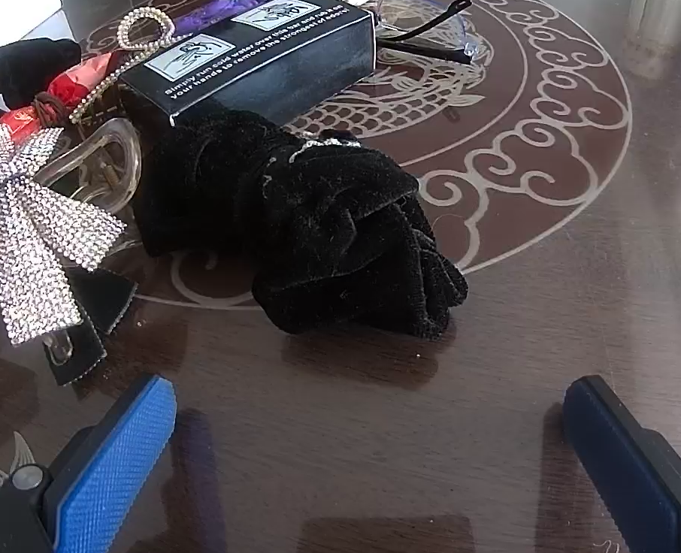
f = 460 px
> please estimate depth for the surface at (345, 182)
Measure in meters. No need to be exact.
0.12
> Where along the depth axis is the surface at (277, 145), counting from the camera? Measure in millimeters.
135
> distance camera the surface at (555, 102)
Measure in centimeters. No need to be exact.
19
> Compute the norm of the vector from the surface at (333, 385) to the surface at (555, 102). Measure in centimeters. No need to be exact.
16
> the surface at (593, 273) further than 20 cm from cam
No
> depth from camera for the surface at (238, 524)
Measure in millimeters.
103
